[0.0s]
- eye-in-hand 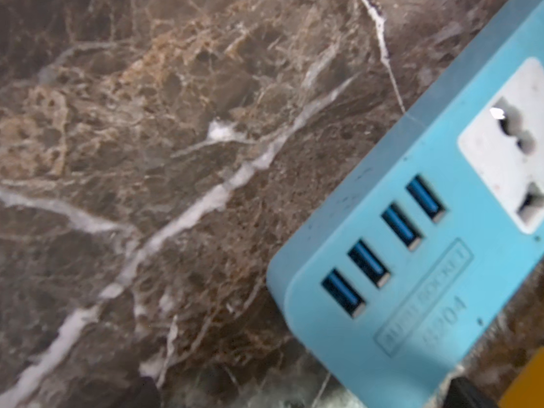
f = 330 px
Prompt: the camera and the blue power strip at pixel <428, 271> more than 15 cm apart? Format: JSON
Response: {"answer": false}

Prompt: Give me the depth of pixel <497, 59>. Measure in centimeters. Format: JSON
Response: {"answer_cm": 8.3}

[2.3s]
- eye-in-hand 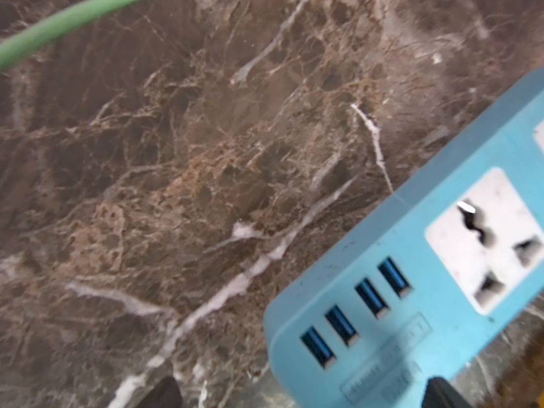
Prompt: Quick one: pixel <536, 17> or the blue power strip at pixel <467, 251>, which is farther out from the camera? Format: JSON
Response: {"answer": "pixel <536, 17>"}

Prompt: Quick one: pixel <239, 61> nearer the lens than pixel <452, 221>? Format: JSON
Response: {"answer": false}

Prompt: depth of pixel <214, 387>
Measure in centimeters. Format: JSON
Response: {"answer_cm": 12.8}

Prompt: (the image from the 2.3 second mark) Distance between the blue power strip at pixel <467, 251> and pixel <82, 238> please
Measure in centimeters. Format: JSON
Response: {"answer_cm": 13.4}

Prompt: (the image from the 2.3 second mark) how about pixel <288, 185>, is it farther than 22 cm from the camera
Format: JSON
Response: {"answer": false}

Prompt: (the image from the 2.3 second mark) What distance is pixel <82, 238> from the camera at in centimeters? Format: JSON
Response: {"answer_cm": 12.6}

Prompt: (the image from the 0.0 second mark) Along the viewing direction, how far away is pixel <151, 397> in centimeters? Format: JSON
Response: {"answer_cm": 9.1}

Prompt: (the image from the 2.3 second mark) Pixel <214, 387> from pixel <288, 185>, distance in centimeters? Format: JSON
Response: {"answer_cm": 7.8}

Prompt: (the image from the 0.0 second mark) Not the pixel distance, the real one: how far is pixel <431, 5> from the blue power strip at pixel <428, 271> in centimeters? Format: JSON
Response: {"answer_cm": 9.1}

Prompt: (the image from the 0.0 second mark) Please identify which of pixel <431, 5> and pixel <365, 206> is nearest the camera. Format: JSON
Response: {"answer": "pixel <365, 206>"}

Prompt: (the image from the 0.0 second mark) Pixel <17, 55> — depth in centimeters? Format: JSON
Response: {"answer_cm": 10.0}

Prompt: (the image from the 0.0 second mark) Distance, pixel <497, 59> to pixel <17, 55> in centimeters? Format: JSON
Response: {"answer_cm": 13.3}

